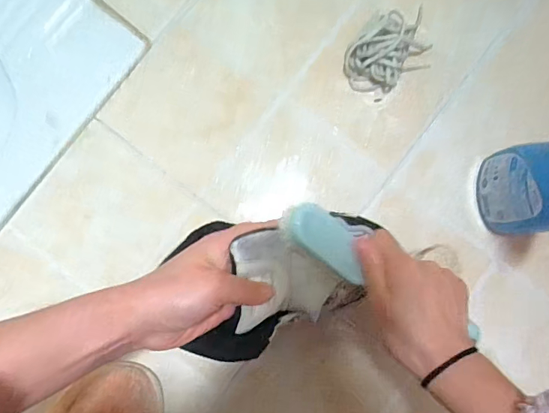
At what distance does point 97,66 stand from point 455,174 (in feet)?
1.393

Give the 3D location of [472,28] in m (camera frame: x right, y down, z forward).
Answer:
(0.226, -0.202, 0.493)

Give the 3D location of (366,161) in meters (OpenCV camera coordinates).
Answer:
(0.104, -0.051, 0.487)

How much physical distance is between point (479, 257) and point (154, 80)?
1.362ft

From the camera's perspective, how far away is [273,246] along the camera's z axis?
0.330 m

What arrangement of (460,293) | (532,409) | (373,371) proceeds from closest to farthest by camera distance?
(532,409)
(460,293)
(373,371)

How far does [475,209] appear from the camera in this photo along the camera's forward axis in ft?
1.559

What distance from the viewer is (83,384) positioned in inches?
16.92

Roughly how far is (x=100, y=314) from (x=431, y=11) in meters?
0.462

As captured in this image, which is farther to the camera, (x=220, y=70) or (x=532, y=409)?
(x=220, y=70)

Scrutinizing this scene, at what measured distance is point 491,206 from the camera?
1.486ft

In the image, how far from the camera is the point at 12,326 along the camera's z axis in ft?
0.880

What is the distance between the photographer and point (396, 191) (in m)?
0.484

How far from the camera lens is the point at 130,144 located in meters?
0.490

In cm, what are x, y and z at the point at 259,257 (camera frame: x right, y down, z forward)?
(-1.2, 3.9, 32.6)

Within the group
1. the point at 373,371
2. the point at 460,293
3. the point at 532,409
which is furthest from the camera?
the point at 373,371

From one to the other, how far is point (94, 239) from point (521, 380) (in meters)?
0.496

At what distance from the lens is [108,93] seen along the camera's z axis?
0.499 meters

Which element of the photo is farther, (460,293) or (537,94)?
(537,94)

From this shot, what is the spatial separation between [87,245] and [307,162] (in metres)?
0.263

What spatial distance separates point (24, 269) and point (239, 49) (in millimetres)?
345

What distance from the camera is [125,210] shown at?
0.486 m
